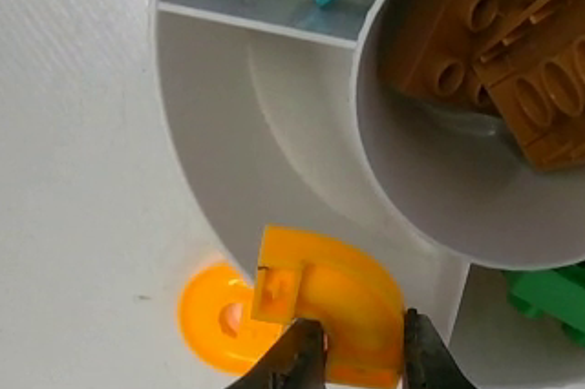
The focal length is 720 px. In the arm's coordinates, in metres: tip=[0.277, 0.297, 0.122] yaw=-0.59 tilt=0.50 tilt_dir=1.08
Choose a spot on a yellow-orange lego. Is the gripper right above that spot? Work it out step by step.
Yellow-orange lego: pixel (329, 285)
Spot straight below the gripper: (364, 329)
Gap right in the image ≈ -0.006 m
Gap up in the image ≈ 0.011 m
Image right, in the arm's axes = (cos(yaw), sin(yaw)) = (cos(-0.59), sin(-0.59)) = (0.831, -0.556)
Image up, in the arm's axes = (-sin(yaw), cos(yaw)) = (0.556, 0.831)
Move = gap right × image right + gap up × image up = -0.006 × (0.831, -0.556) + 0.011 × (0.556, 0.831) = (0.001, 0.012) m
Goal = tip + move = (0.277, 0.297) + (0.001, 0.012) = (0.278, 0.309) m
Length of the move = √(0.001² + 0.012²) = 0.012 m
Lined up (within 0.02 m)? 0.012 < 0.02, so yes
